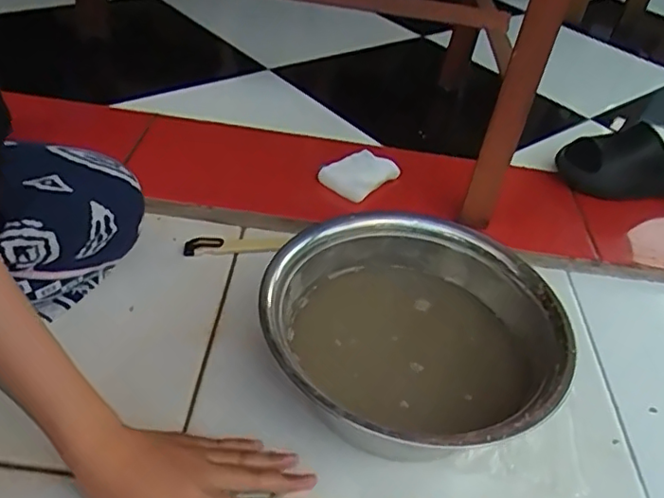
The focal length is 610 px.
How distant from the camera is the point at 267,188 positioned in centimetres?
104.4

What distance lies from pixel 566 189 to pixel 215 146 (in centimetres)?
59.2

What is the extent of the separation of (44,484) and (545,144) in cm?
95.8

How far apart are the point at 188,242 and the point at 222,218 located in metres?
0.059

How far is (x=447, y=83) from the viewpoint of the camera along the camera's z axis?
1057 mm

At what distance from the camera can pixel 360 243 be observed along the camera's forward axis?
2.054 feet

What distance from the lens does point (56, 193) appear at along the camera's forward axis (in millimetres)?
526

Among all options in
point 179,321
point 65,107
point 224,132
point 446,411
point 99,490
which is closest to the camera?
point 99,490

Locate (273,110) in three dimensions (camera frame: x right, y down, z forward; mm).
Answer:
(-100, -235, 1027)

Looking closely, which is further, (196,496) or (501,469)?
(501,469)

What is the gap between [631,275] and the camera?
29.68 inches

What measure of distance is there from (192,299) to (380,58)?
0.972 meters

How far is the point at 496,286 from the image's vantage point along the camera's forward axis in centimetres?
60.7

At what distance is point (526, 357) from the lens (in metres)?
0.554

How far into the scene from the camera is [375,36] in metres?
1.456

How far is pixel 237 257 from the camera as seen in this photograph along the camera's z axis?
0.689m

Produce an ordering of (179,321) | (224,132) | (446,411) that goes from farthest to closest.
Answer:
(224,132) > (179,321) > (446,411)

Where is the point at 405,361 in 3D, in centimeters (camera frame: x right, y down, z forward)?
(6.8, 10.3, 55.8)

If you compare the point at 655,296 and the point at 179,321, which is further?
the point at 655,296

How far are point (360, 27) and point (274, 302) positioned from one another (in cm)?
114.7

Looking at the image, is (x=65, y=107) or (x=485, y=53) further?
(x=485, y=53)

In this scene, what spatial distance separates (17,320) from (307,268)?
0.865 ft

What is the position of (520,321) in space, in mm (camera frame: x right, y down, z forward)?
(182, 70, 583)
